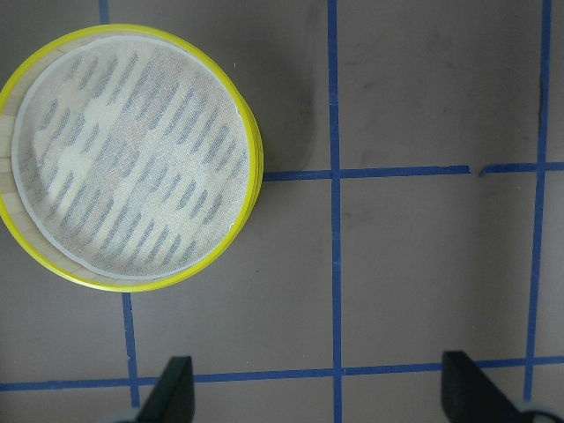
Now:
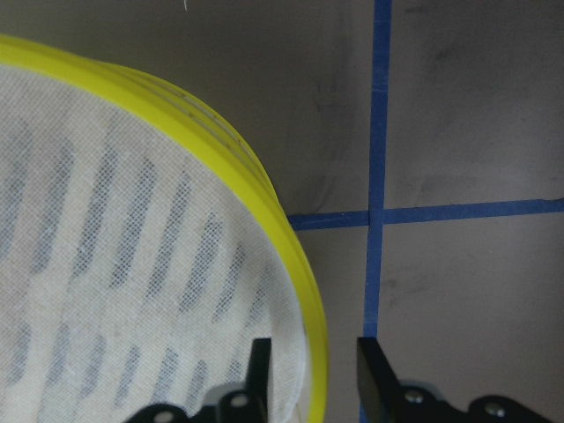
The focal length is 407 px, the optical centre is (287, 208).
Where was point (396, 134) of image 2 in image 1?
[344, 127]
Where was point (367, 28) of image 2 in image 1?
[325, 73]
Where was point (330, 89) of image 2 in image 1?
[307, 104]
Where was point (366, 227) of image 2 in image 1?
[330, 180]
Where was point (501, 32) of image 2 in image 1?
[400, 72]
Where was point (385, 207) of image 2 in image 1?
[340, 168]
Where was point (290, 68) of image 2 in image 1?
[286, 93]
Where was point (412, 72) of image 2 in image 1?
[351, 94]
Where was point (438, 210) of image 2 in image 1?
[372, 171]
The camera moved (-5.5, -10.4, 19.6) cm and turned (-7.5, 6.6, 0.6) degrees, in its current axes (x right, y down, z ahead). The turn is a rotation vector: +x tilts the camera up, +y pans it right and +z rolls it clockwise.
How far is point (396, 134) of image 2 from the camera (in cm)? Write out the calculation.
Match in image 1: (344, 127)
Lens distortion: small
Corrected for the turn = (344, 127) rotated by (7.5, -6.6, -0.6) degrees = (297, 70)
Shift in x = 297 − 396 = -99 px
Pixels from centre = 297 − 287 = 10 px
Depth = (focal length × move right − pixels from centre × move ahead) ÷ shift = (407 × (-5.5) − 10 × 19.6) ÷ (-99) = (-2238.5 − 196) ÷ (-99) = -2434.5 ÷ (-99) = 24.6 cm
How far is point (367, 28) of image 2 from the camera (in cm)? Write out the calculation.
Match in image 1: (325, 73)
Lens distortion: small
Corrected for the turn = (325, 73) rotated by (7.5, -6.6, -0.6) degrees = (277, 11)
Shift in x = 277 − 367 = -90 px
Pixels from centre = 277 − 287 = -10 px
Depth = (focal length × move right − pixels from centre × move ahead) ÷ shift = (407 × (-5.5) − (-10) × 19.6) ÷ (-90) = (-2238.5 − (-196)) ÷ (-90) = -2042.5 ÷ (-90) = 22.7 cm
